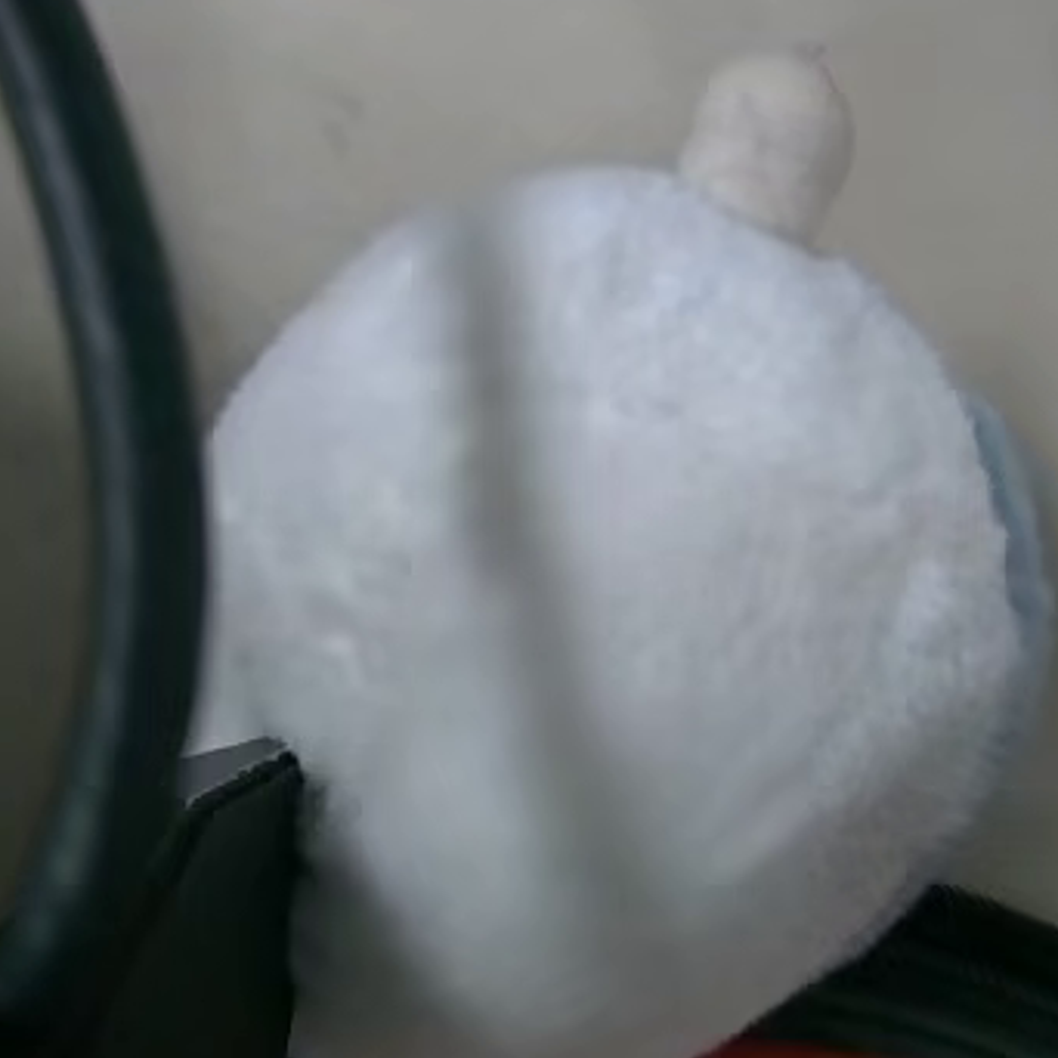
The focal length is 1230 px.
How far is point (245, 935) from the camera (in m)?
0.08
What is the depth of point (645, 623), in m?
0.09
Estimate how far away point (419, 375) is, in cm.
9.0
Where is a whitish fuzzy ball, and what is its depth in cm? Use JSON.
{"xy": [610, 700], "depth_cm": 8.5}
